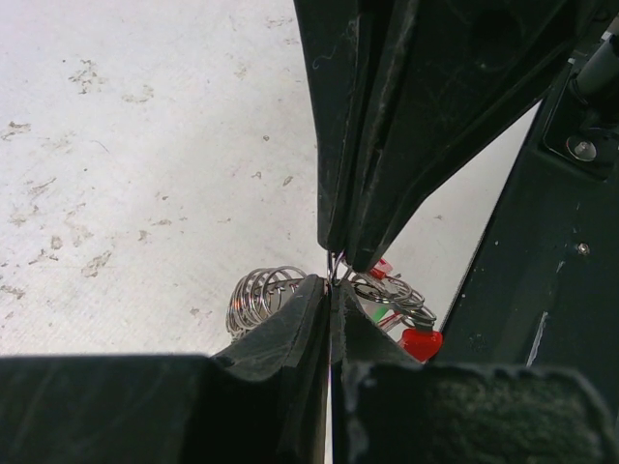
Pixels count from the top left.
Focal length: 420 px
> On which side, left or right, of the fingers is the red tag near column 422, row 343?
Right, as far as I can tell.
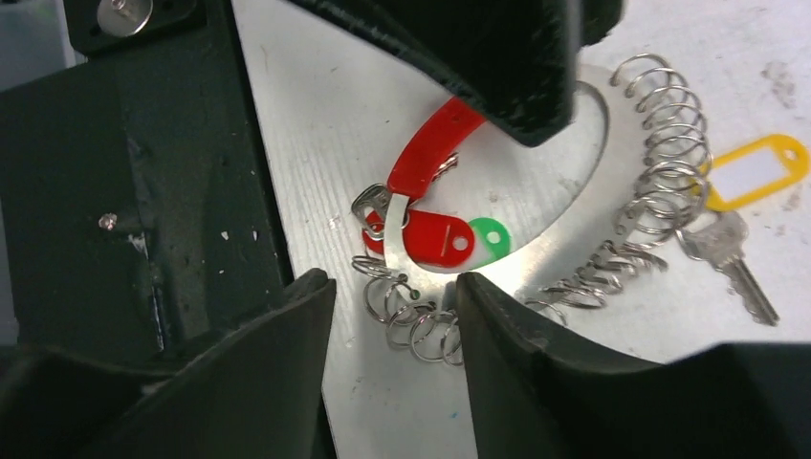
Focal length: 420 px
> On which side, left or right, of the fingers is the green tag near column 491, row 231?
Right, as far as I can tell.
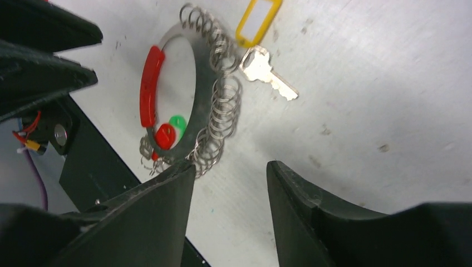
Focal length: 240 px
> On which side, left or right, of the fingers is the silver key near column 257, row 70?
Right, as far as I can tell.
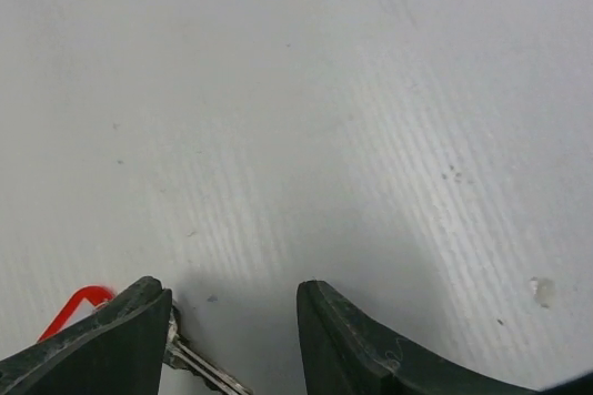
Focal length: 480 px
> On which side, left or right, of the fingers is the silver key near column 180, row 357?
Left, as far as I can tell.
